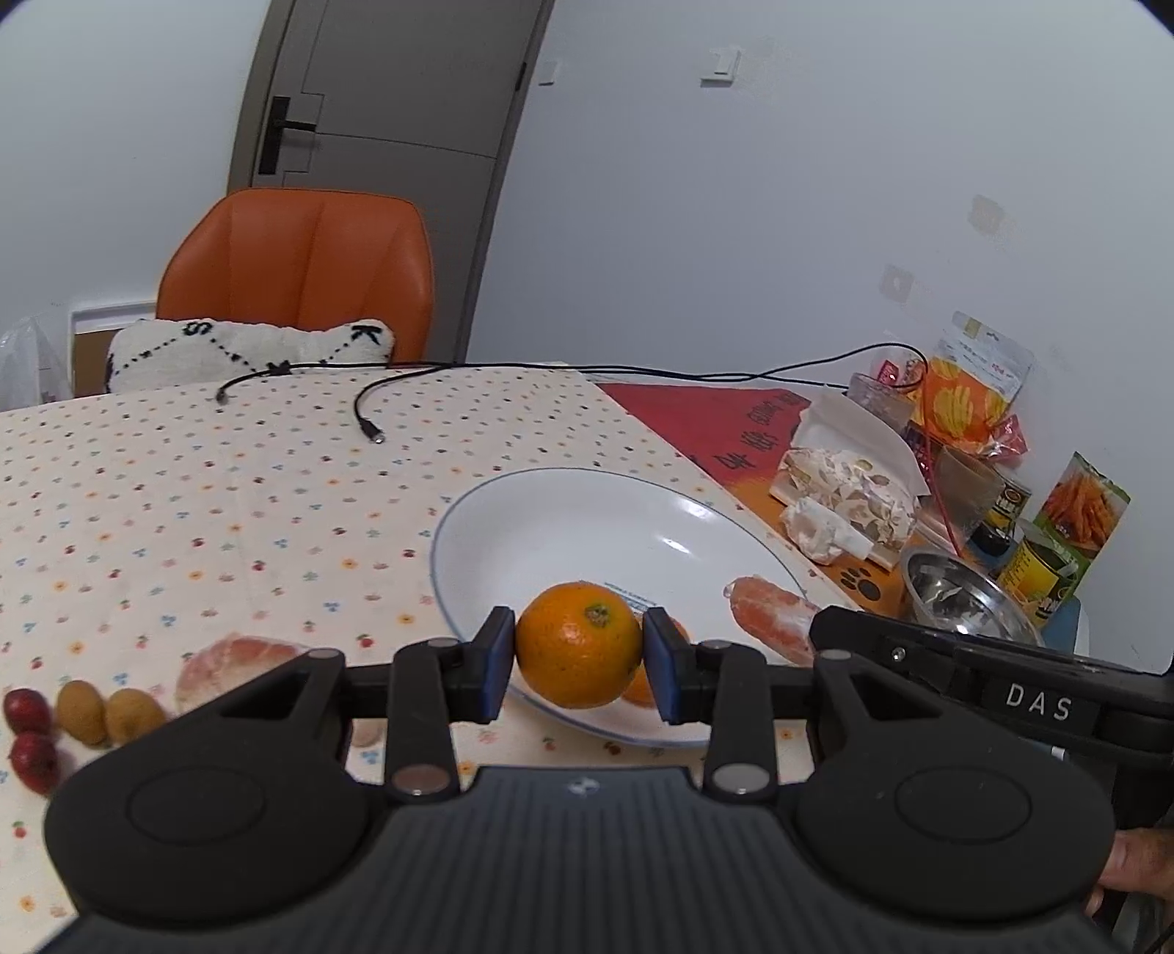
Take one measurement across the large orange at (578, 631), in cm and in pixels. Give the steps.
Real size: about 3.3 cm
Endpoints: (578, 581), (578, 707)
Size in pixels = 707 - 581 = 126 px
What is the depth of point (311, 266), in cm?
75.1
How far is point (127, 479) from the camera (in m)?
0.266
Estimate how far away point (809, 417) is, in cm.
44.6
